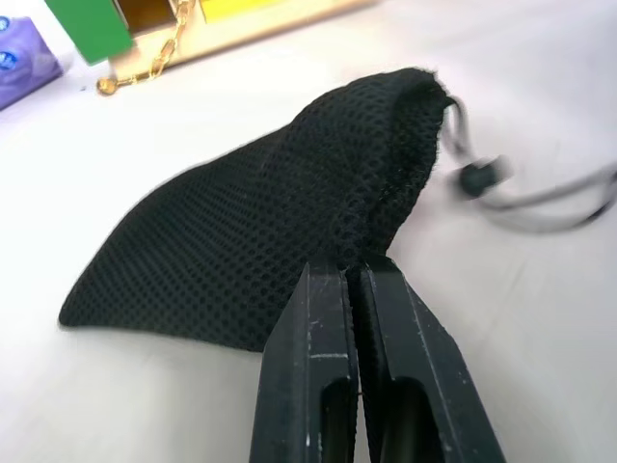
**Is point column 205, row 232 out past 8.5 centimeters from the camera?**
yes

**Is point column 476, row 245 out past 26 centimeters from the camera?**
no

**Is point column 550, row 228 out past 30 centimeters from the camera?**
no

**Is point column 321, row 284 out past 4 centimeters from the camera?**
yes

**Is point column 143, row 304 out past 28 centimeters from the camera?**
no

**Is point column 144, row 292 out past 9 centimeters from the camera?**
yes

